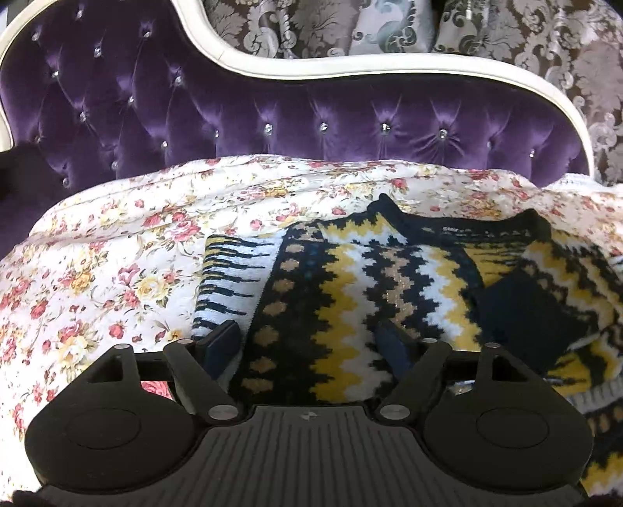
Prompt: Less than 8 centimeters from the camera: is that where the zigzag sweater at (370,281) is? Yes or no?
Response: No.

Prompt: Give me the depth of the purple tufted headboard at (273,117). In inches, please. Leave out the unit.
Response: 16.3

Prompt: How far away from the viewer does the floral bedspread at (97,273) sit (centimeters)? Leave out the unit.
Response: 20.1

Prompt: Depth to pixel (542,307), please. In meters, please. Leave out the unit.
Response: 0.130

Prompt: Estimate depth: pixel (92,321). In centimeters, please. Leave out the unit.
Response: 16.4

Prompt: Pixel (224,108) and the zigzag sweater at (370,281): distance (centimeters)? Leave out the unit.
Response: 39.2

